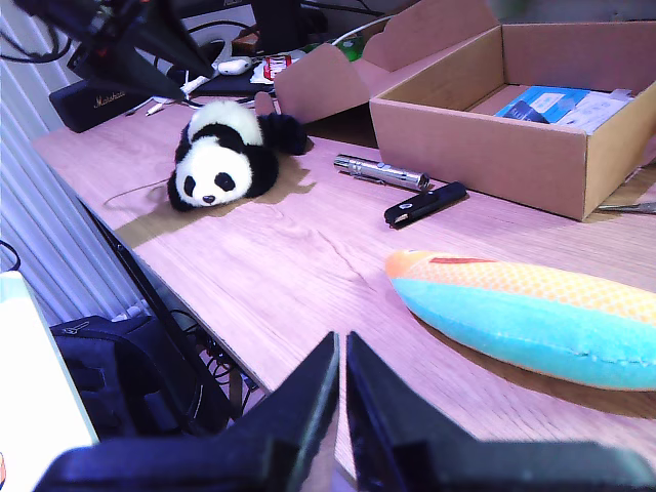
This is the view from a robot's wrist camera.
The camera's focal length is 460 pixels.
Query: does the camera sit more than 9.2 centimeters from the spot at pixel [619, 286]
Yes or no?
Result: Yes.
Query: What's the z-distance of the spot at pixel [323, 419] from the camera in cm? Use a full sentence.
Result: The camera is separated from the spot at pixel [323, 419] by 9.3 centimeters.
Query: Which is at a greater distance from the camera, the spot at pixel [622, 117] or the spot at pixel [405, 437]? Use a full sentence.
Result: Comparing how far the spot at pixel [622, 117] and the spot at pixel [405, 437] are from the camera, the farther is the spot at pixel [622, 117].
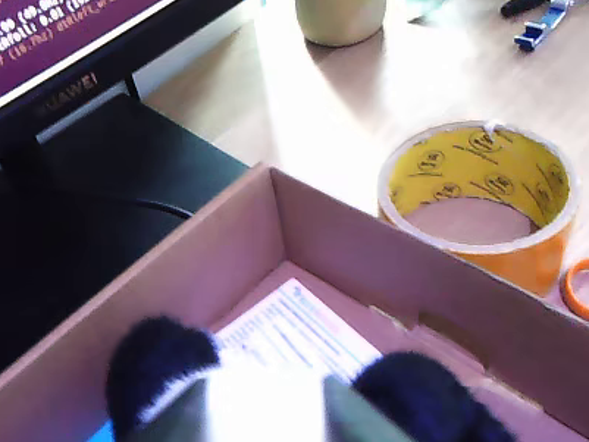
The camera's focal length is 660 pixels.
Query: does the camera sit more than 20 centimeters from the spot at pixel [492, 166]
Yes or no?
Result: Yes.
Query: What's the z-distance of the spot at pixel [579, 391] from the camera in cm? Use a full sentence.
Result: The camera is separated from the spot at pixel [579, 391] by 25.5 centimeters.
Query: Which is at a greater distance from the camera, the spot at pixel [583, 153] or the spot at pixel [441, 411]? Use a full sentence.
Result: Comparing how far the spot at pixel [583, 153] and the spot at pixel [441, 411] are from the camera, the farther is the spot at pixel [583, 153].
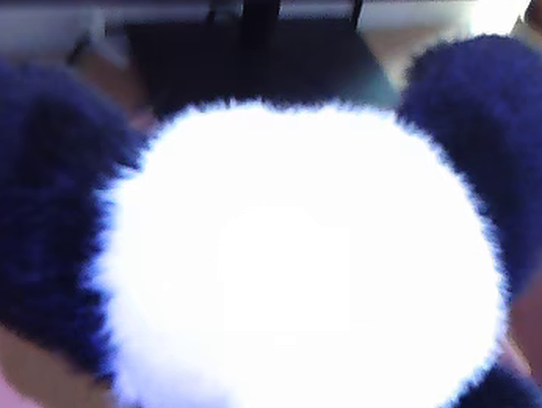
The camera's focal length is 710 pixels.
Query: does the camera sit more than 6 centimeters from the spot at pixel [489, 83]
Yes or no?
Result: Yes.
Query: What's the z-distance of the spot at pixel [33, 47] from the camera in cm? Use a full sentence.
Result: The camera is separated from the spot at pixel [33, 47] by 51.0 centimeters.
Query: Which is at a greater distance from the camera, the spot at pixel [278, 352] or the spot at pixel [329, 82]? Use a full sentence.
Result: Comparing how far the spot at pixel [278, 352] and the spot at pixel [329, 82] are from the camera, the farther is the spot at pixel [329, 82].
